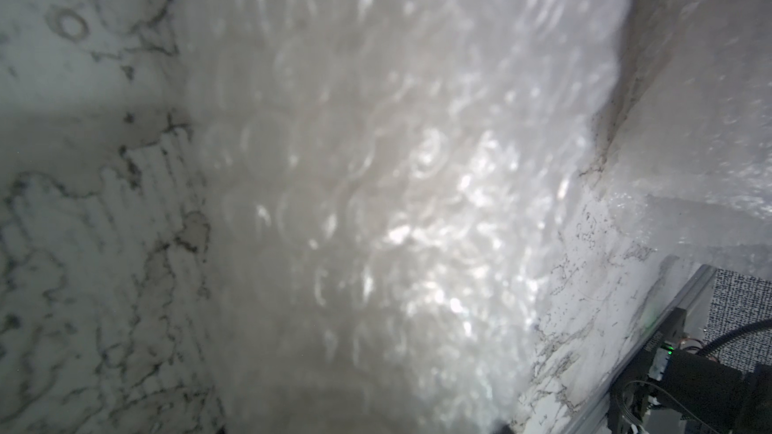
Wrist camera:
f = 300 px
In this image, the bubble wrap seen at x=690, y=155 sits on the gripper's right.
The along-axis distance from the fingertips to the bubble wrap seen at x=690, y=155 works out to ten centimetres.
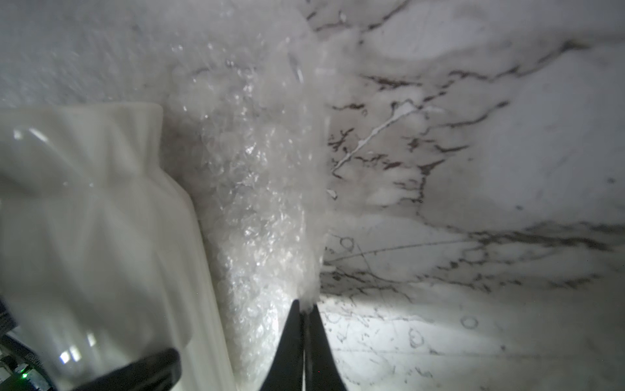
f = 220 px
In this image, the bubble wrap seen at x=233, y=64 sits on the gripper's left.
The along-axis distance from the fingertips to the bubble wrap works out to three centimetres.
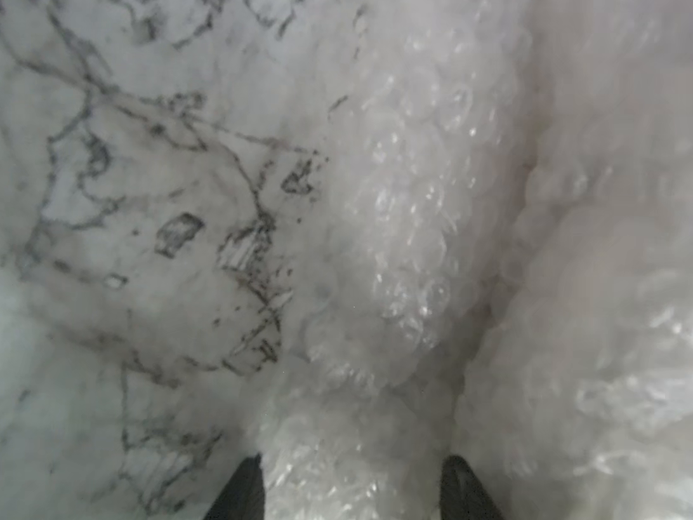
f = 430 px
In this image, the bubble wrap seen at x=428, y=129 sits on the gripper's right.
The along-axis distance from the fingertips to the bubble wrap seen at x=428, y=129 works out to three centimetres.
